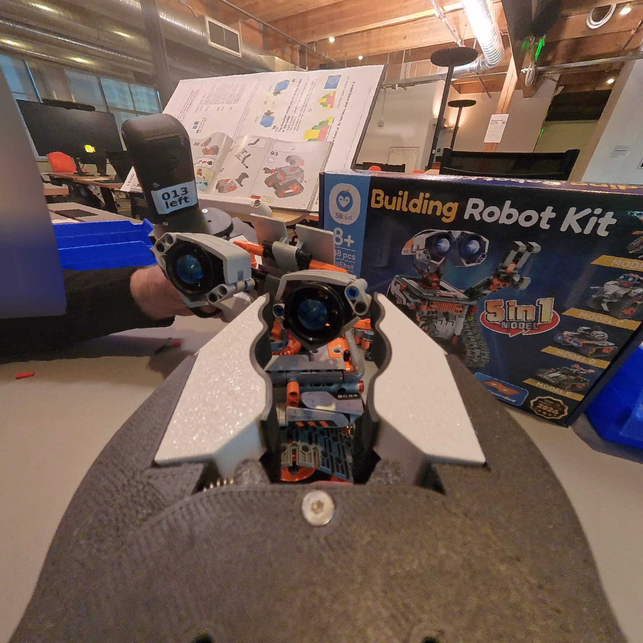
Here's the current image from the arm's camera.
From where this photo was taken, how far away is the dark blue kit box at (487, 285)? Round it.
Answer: 10 inches
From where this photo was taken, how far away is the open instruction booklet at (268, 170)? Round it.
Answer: 17 inches
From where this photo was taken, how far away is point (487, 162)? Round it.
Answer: 41 inches
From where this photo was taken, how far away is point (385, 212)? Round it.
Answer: 12 inches
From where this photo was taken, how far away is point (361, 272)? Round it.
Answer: 13 inches
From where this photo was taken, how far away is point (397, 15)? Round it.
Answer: 168 inches
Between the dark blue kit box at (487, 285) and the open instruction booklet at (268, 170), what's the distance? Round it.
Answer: 14 inches
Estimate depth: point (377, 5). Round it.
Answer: 169 inches
